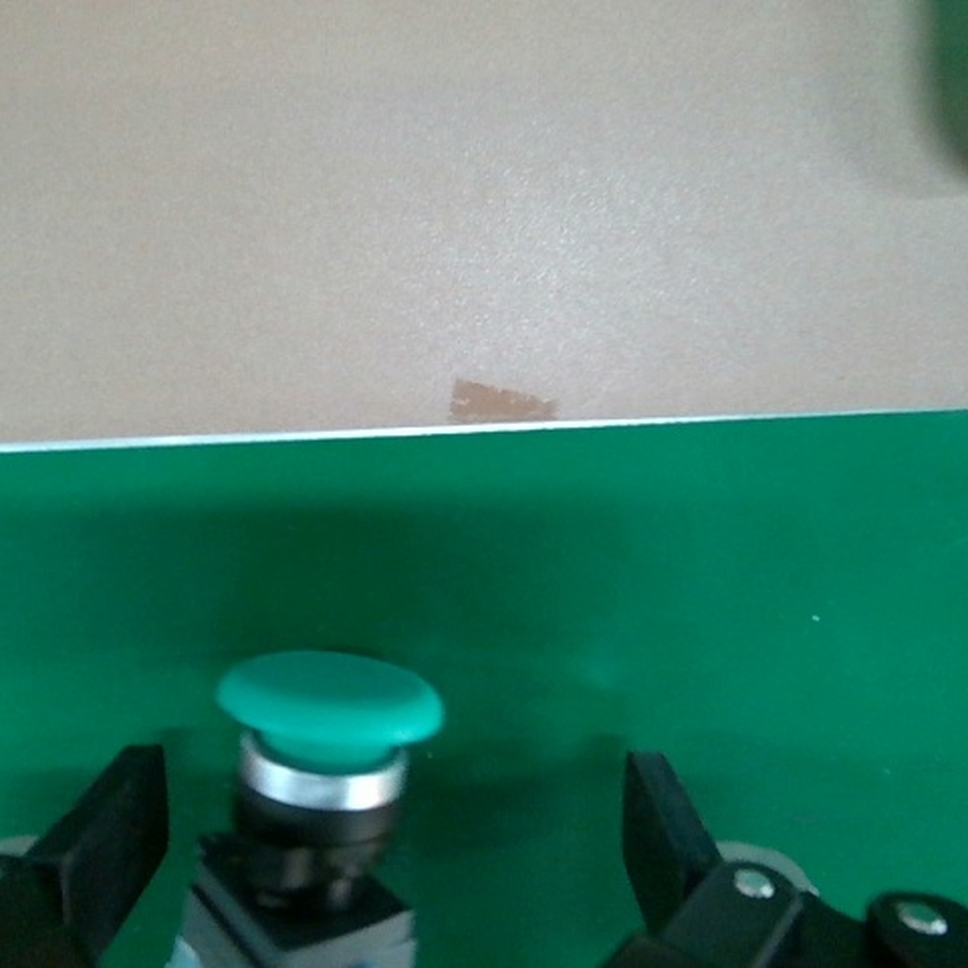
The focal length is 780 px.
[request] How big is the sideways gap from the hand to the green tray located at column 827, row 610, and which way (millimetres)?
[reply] 83 to the right
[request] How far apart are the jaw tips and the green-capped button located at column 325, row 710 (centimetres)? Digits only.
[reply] 3.6
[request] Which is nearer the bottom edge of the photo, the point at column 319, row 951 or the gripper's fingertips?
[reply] the point at column 319, row 951
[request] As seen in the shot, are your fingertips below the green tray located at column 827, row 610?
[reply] yes
